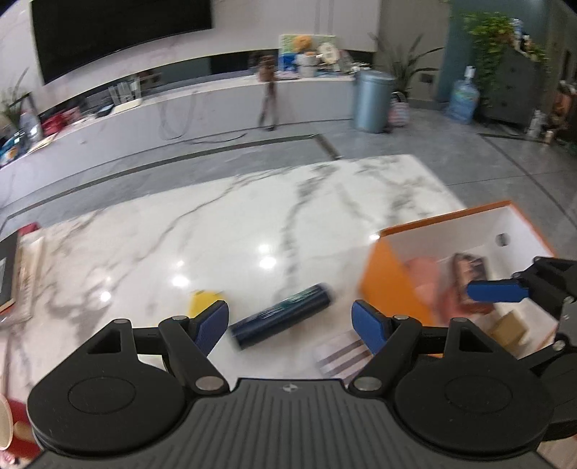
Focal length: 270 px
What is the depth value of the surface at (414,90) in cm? roughly 191.4 centimetres
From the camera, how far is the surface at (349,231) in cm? roughly 43.6 centimetres
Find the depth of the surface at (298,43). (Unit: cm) roughly 138.2 centimetres
